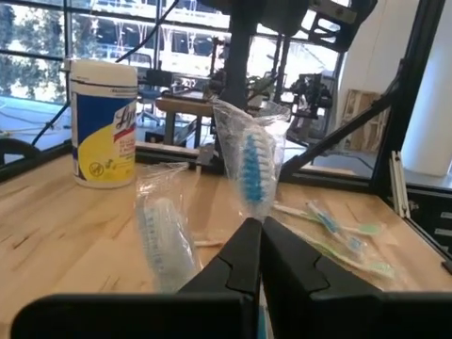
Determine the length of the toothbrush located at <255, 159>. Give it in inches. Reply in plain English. It comes to about 1.3 in.
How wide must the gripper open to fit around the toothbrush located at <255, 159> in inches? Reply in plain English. Around 0.5 in, I'd say.
